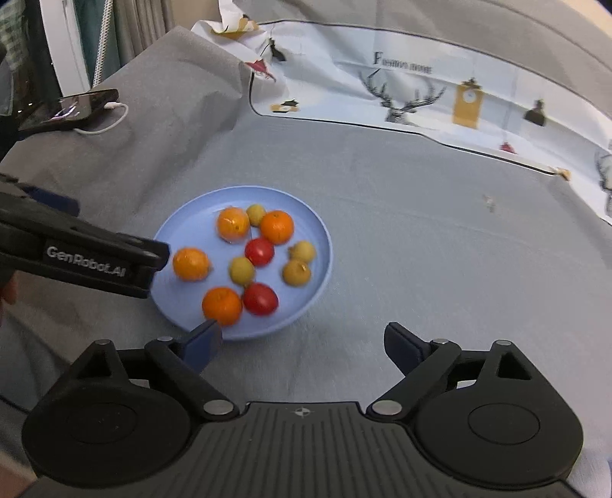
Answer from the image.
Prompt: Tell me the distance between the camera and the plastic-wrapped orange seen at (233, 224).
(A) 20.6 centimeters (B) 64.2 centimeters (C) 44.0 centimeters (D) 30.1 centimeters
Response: (D) 30.1 centimeters

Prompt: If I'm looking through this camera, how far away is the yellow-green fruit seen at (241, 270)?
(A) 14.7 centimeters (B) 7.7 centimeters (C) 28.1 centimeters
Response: (C) 28.1 centimeters

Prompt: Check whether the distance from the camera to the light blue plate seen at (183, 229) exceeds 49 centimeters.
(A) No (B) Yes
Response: (A) No

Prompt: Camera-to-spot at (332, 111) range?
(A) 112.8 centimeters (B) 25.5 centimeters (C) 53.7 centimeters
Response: (C) 53.7 centimeters

